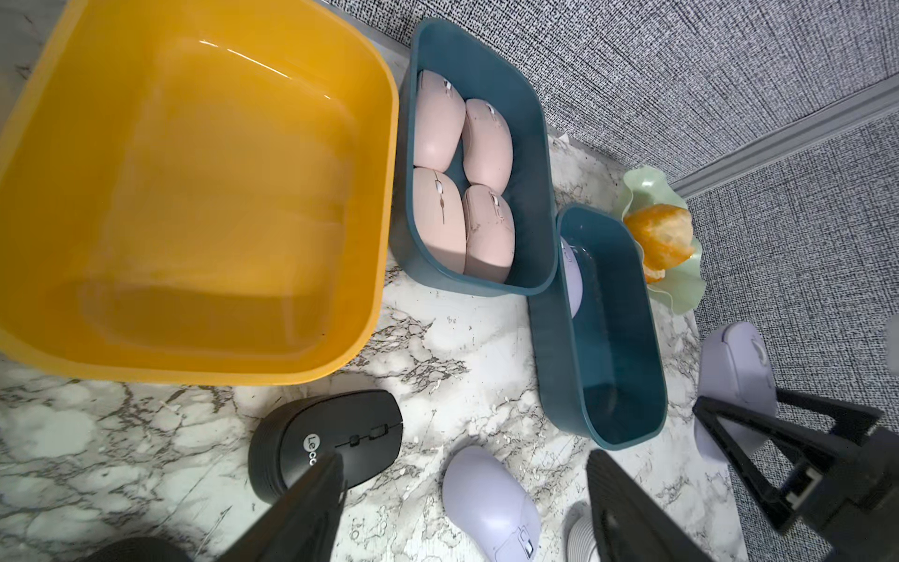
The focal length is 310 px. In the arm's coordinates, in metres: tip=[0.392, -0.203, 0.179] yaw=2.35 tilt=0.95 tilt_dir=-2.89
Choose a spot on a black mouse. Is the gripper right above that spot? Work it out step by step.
Black mouse: at (351, 424)
Spot straight below the gripper: (339, 427)
Offset right in the picture ≈ 0.008 m
Offset up in the picture ≈ 0.001 m
Picture right, in the arm's axes = (cos(yaw), sin(yaw)) = (cos(2.35), sin(2.35)) = (-0.703, 0.711)
Picture up, in the arm's axes = (-sin(yaw), cos(yaw)) = (-0.711, -0.703)
Move = offset right × picture right + offset up × picture up = 0.008 × (-0.703, 0.711) + 0.001 × (-0.711, -0.703) = (-0.006, 0.005) m
Goal = tip + move = (0.392, -0.203) + (-0.006, 0.005) = (0.386, -0.198) m
Distance to move = √((-0.006)² + 0.005²) = 0.008 m
Lined up (within 0.02 m)? 0.008 < 0.02, so yes
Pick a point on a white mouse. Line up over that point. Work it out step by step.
White mouse: at (488, 504)
Spot straight below the gripper: (339, 427)
Offset right in the picture ≈ 0.117 m
Offset up in the picture ≈ -0.058 m
Picture right, in the arm's axes = (cos(yaw), sin(yaw)) = (cos(2.35), sin(2.35)) = (-0.703, 0.711)
Picture up, in the arm's axes = (-sin(yaw), cos(yaw)) = (-0.711, -0.703)
Move = offset right × picture right + offset up × picture up = 0.117 × (-0.703, 0.711) + (-0.058) × (-0.711, -0.703) = (-0.041, 0.124) m
Goal = tip + move = (0.392, -0.203) + (-0.041, 0.124) = (0.351, -0.079) m
Distance to move = √((-0.041)² + 0.124²) = 0.131 m
Lined up before the move (within 0.02 m)? 0.131 ≥ 0.02, so no
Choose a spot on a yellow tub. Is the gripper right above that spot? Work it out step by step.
Yellow tub: at (198, 141)
Spot straight below the gripper: (339, 427)
Offset right in the picture ≈ -0.104 m
Offset up in the picture ≈ 0.172 m
Picture right, in the arm's axes = (cos(yaw), sin(yaw)) = (cos(2.35), sin(2.35)) = (-0.703, 0.711)
Picture up, in the arm's axes = (-sin(yaw), cos(yaw)) = (-0.711, -0.703)
Move = offset right × picture right + offset up × picture up = -0.104 × (-0.703, 0.711) + 0.172 × (-0.711, -0.703) = (-0.049, -0.195) m
Goal = tip + move = (0.392, -0.203) + (-0.049, -0.195) = (0.343, -0.398) m
Distance to move = √((-0.049)² + (-0.195)²) = 0.201 m
Lined up (within 0.02 m)? 0.201 ≥ 0.02, so no
